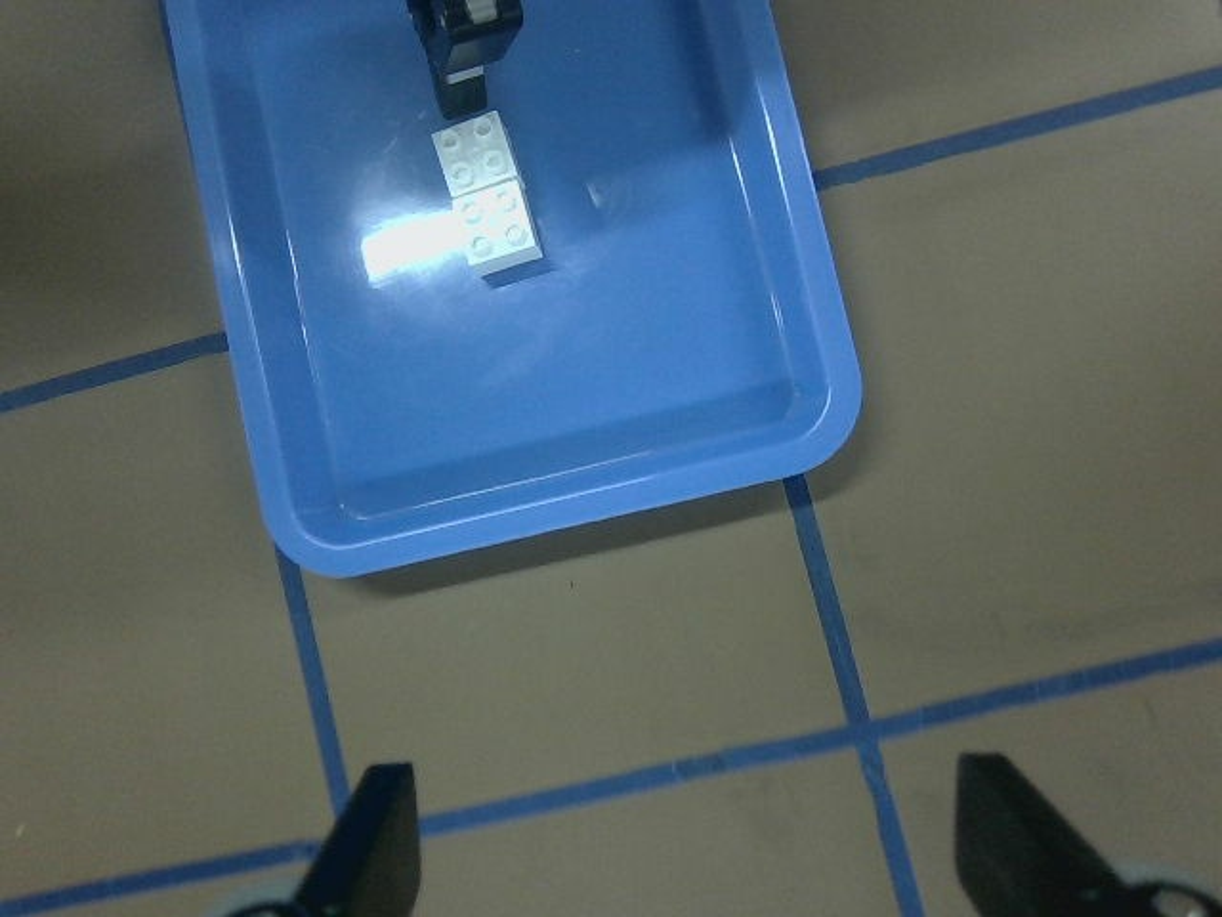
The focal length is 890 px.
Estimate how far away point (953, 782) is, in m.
0.384
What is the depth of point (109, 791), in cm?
42.3
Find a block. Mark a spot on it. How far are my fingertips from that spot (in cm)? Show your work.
Where the fingertips would meet: pixel (680, 778), depth ≈ 16.0 cm
Block: pixel (493, 214), depth ≈ 39.7 cm
Ahead = object depth - fingertip depth = 39.7 - 16.0 = 23.7 cm
Right of the fingertips ≈ -6.6 cm
Down from the fingertips ≈ -16.6 cm
Distance = √(ahead² + right² + down²) = √(23.7² + (-6.6)² + (-16.6)²) = 29.7 cm
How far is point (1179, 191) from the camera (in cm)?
38.7
